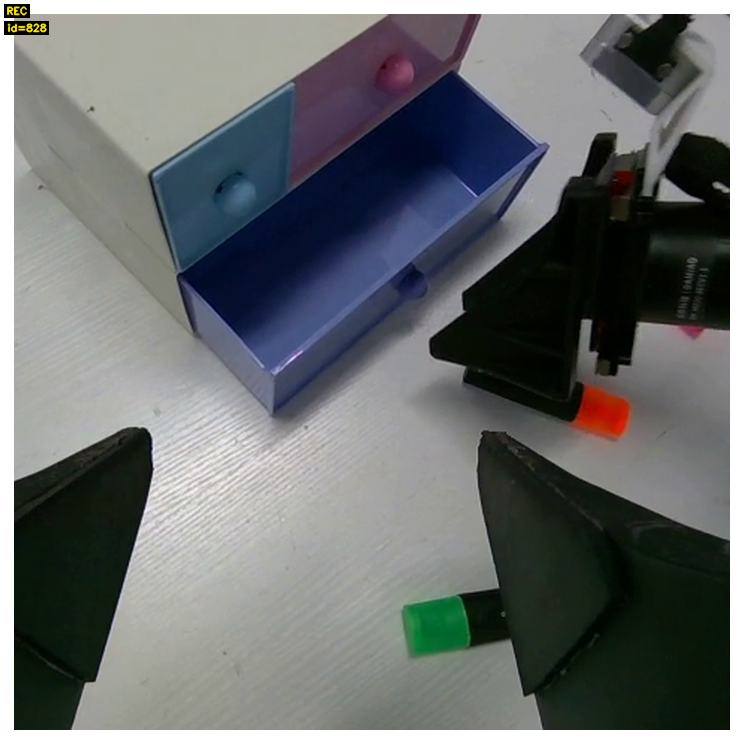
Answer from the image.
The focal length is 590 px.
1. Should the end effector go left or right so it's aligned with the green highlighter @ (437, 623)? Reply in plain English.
Right, I think.
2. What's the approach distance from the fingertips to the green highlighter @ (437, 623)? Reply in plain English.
Something like 0.015 metres.
